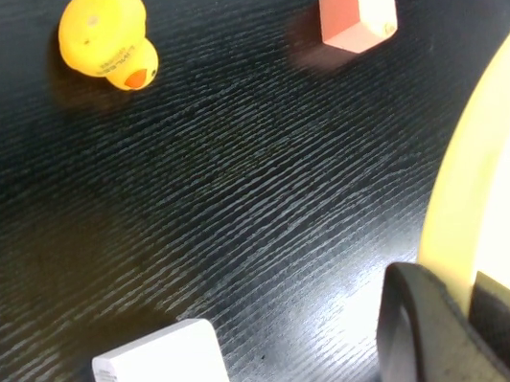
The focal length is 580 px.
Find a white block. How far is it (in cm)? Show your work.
Pixel: (181, 354)
Edge pixels: (109, 351), (220, 351)
Span in the image = 220 - 109 = 111 px
Real span ≈ 5.4 cm
Depth = focal length * real span / span in the image = 580 * 5.4 / 111 = 28.2 cm
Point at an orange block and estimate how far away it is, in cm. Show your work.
Pixel: (358, 8)
Edge pixels: (320, 15), (395, 10)
Span in the image = sqrt((395 - 320)^2 + (15 - 10)^2) = 75 px
Real span ≈ 5.6 cm
Depth = focal length * real span / span in the image = 580 * 5.6 / 75 = 43.3 cm
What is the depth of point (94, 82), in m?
0.332
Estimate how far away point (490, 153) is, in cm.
10.4
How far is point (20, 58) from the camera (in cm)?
31.4
